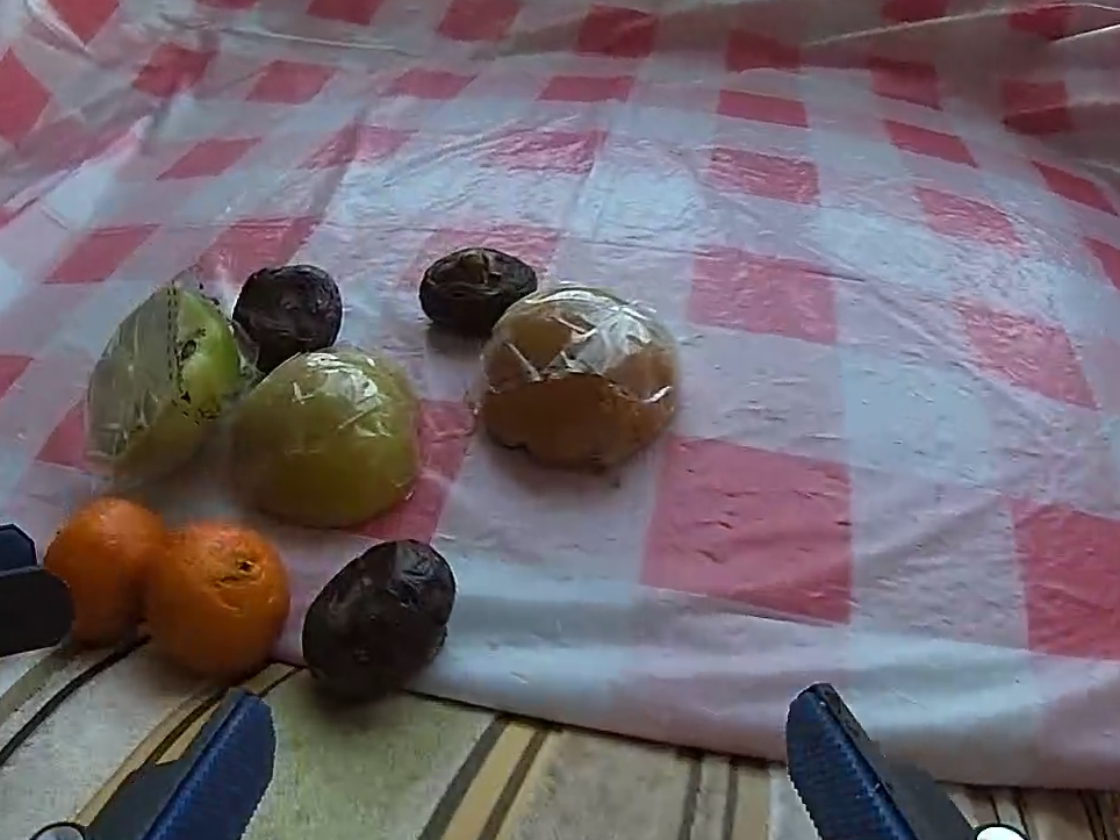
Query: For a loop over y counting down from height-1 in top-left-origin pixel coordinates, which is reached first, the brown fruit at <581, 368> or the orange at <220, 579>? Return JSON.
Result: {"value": "the orange"}
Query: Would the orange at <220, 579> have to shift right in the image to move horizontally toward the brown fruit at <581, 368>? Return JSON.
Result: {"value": "yes"}
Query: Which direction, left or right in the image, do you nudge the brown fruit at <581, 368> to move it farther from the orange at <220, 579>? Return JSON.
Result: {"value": "right"}
